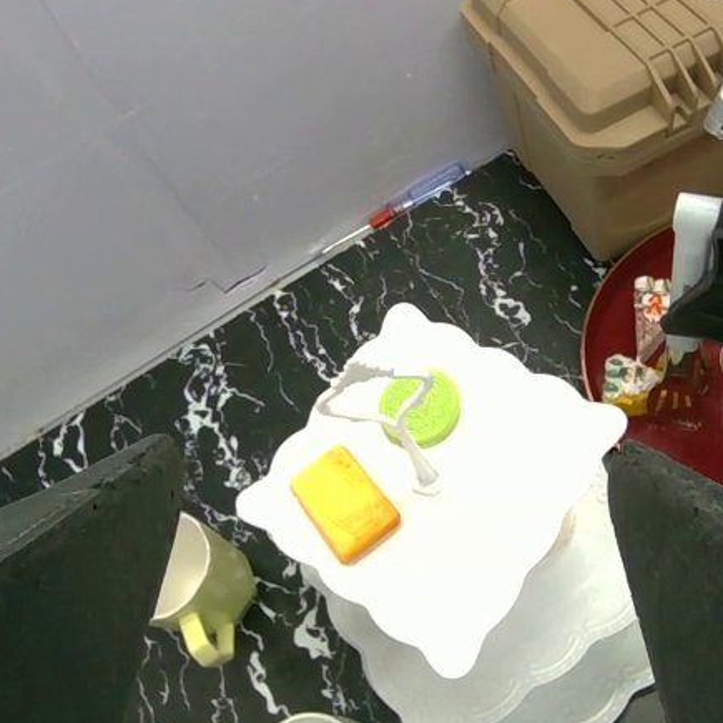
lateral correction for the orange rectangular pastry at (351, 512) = left
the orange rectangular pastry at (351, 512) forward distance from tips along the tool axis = 0.09 meters
